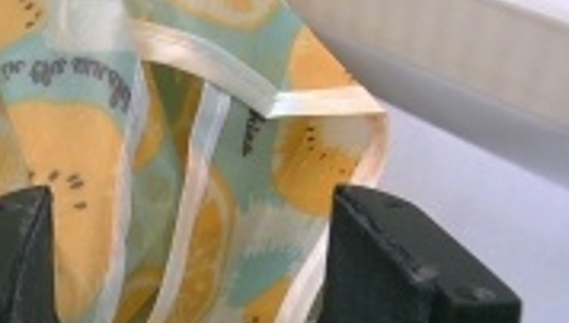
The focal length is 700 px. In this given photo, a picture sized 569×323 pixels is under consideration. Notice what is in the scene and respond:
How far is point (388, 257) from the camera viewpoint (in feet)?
0.28

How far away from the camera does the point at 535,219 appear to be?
175 mm

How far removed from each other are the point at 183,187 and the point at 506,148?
0.09 meters

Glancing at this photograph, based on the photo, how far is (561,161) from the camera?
0.600 feet

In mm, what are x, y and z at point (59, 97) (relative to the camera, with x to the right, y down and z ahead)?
(-42, -12, 127)

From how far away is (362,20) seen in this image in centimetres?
19.9

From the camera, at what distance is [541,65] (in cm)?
17.4

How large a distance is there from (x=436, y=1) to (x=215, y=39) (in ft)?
0.20

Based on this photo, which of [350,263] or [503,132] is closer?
[350,263]

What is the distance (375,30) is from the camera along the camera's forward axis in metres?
0.20

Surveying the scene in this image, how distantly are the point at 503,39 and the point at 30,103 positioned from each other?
110 millimetres

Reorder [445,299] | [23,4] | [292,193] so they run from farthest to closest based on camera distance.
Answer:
1. [292,193]
2. [23,4]
3. [445,299]

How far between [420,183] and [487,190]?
0.01m

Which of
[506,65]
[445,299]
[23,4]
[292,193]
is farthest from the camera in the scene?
[506,65]

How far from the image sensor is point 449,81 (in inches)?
7.86

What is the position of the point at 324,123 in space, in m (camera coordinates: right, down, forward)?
(0.008, -0.008, 0.159)

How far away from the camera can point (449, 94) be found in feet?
0.65

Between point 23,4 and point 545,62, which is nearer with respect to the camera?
point 23,4

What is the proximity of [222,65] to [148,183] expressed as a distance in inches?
1.15

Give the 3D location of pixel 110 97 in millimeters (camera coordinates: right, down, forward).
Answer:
(-33, -12, 128)

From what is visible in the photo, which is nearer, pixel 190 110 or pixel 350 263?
pixel 350 263

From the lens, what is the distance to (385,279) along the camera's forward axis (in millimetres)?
86
